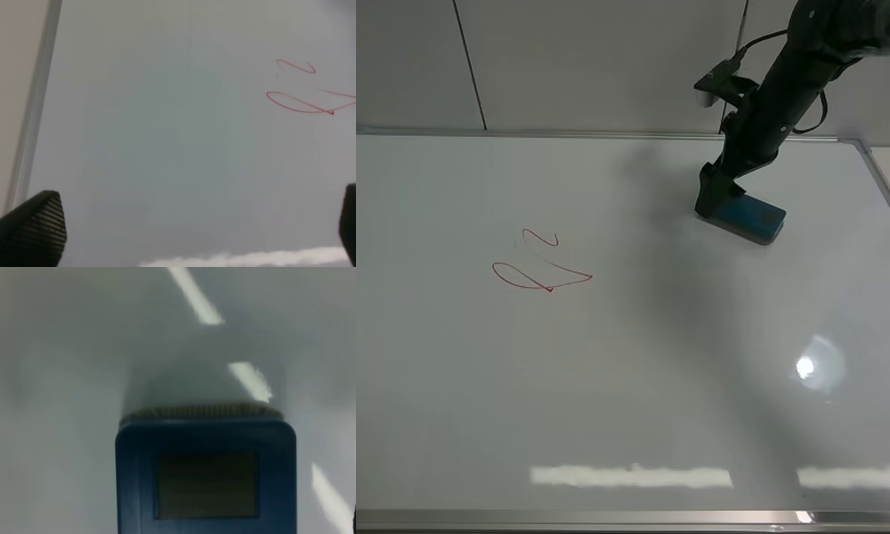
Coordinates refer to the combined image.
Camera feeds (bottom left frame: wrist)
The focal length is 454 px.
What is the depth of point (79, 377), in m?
0.152
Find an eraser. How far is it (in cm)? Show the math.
Position in the image: (205, 498)
Opposite edges: (118, 495), (295, 495)
Apparent size = 295 - 118 = 177 px
Real size ~ 5.1 cm
Distance = focal length * real size / apparent size = 454 * 5.1 / 177 = 13.1 cm
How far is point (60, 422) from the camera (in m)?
0.153
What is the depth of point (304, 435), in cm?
15.1
